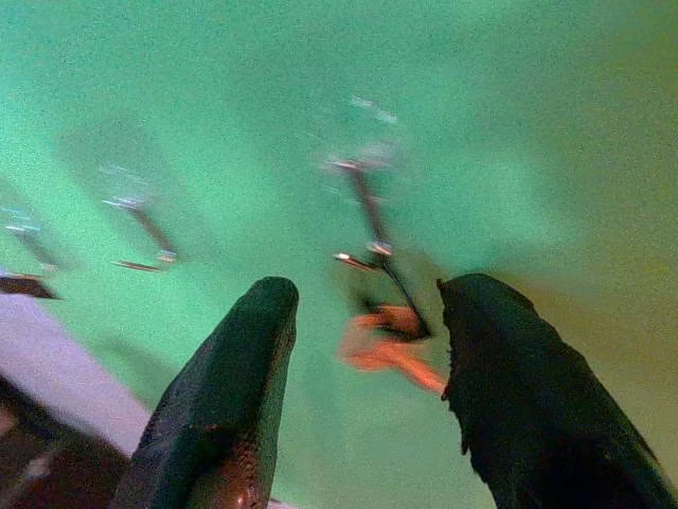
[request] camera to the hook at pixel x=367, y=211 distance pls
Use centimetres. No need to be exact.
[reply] 11 centimetres from the camera.
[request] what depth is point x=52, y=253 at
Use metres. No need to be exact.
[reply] Approximately 0.23 metres.
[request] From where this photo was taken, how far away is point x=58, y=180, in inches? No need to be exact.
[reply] About 7 inches.
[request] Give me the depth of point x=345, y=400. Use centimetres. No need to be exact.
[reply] It's roughly 18 centimetres from the lens.
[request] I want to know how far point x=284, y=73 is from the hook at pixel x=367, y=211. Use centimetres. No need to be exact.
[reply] Just about 4 centimetres.
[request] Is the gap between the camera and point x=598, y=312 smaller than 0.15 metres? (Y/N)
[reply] Y
